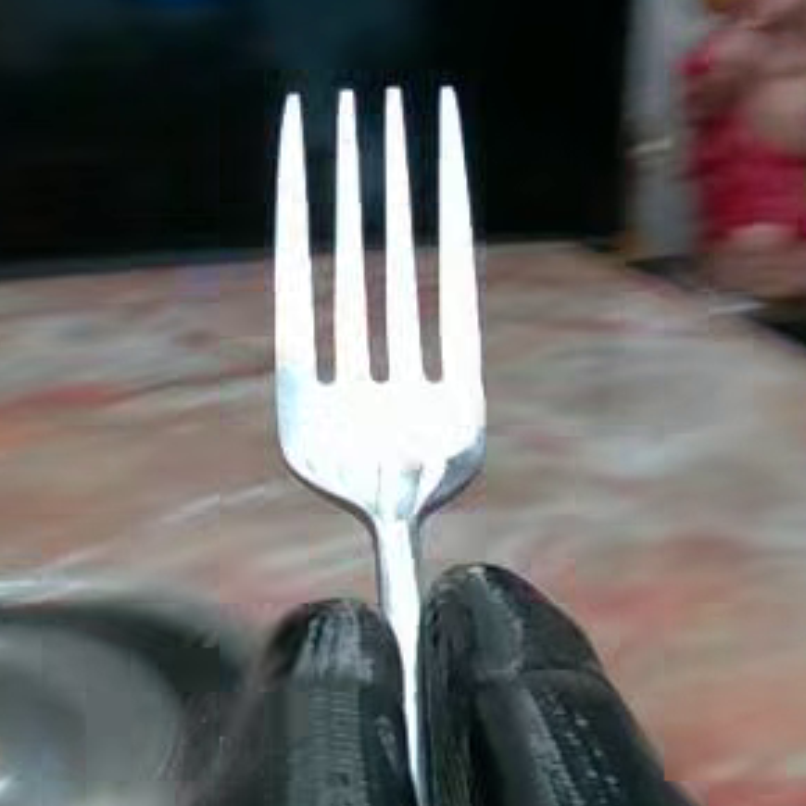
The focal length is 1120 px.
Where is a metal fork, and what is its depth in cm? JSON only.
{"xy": [384, 446], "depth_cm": 12.7}
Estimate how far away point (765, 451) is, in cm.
51.3
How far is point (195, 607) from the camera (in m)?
0.306
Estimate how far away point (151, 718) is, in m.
0.262
